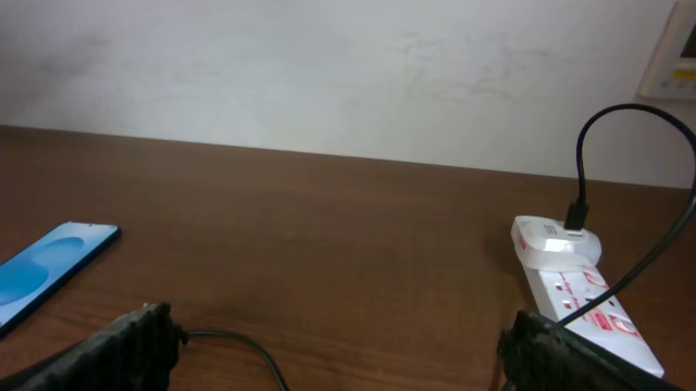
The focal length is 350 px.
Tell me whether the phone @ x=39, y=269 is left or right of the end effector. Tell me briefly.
I'd say left.
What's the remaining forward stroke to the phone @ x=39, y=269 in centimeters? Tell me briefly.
Approx. 20.7 centimetres.
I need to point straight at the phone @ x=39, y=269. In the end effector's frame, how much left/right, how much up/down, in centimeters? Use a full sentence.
The gripper should go 30.1 centimetres to the left and 13.9 centimetres down.
